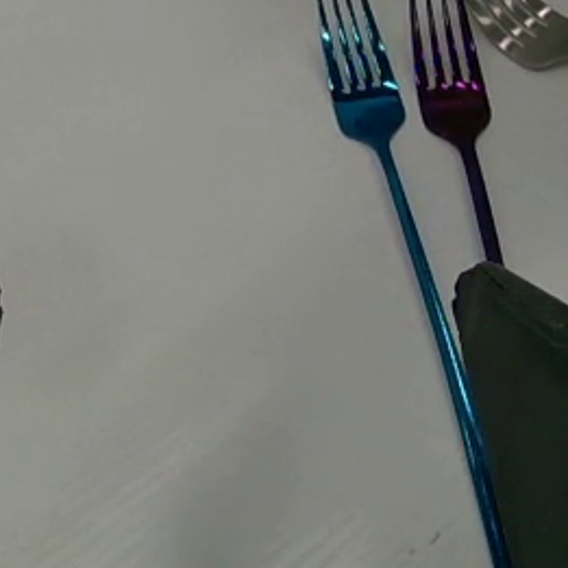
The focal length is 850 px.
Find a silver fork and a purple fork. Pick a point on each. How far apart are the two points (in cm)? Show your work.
Silver fork: pixel (538, 35), depth ≈ 30.7 cm
Purple fork: pixel (455, 109), depth ≈ 29.5 cm
Difference across the image ≈ 4.3 cm
Depth difference = 30.7 - 29.5 = 1.2 cm
Straight-line distance = √(difference across the image² + depth difference²) = √(4.3² + 1.2²) = 4.5 cm
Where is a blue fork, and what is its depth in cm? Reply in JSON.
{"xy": [368, 105], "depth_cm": 30.1}
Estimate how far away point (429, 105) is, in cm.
29.8
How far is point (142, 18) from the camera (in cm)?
34.3
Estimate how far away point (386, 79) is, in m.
0.305
